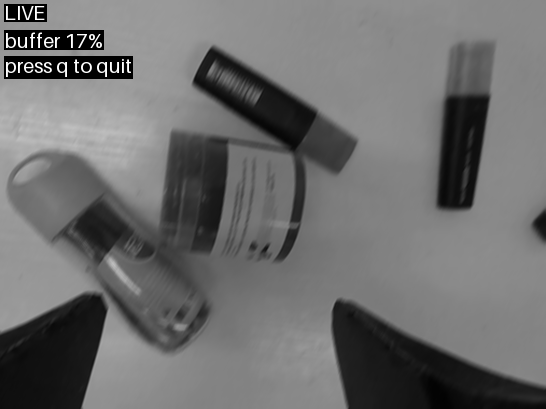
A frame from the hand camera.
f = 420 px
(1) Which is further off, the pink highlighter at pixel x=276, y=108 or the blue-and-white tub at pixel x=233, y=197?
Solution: The pink highlighter.
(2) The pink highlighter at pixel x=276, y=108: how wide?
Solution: About 1.0 in.
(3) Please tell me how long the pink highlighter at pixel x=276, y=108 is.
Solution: About 4.1 in.
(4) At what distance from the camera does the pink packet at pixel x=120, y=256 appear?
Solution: About 9.0 in.
